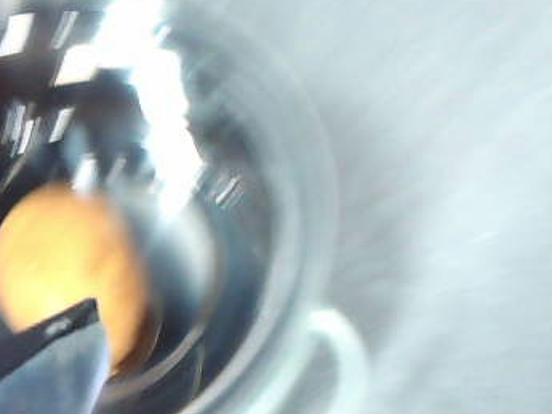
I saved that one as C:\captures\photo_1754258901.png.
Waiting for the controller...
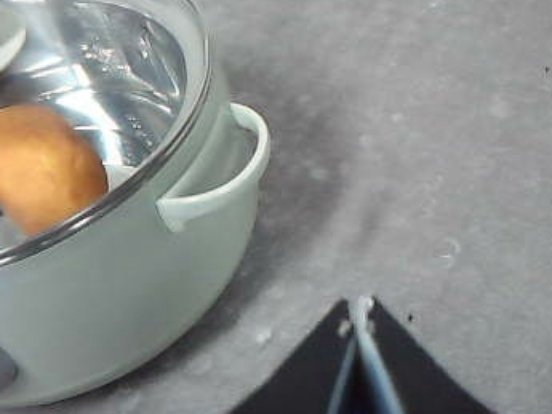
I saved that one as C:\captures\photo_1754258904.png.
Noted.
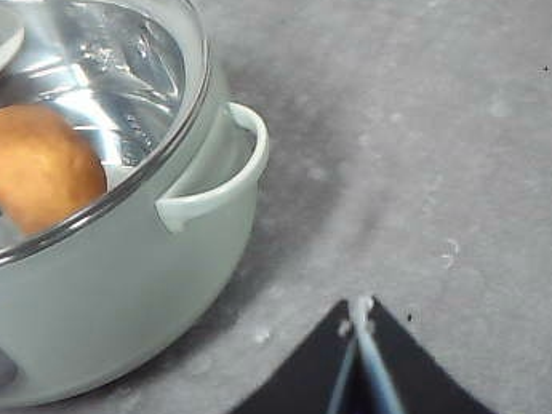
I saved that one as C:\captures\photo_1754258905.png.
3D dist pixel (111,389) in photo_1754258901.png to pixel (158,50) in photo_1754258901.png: 7 inches
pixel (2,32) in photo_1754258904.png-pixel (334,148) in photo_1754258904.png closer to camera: pixel (2,32) in photo_1754258904.png
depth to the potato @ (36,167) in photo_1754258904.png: 16 inches
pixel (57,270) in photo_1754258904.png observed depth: 13 inches
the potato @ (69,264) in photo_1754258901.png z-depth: 13 inches
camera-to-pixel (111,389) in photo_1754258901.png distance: 14 inches
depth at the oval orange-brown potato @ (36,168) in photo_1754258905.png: 16 inches
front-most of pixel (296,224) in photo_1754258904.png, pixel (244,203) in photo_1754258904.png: pixel (244,203) in photo_1754258904.png
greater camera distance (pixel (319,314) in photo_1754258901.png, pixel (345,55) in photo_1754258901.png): pixel (345,55) in photo_1754258901.png
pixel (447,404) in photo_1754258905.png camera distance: 4 inches
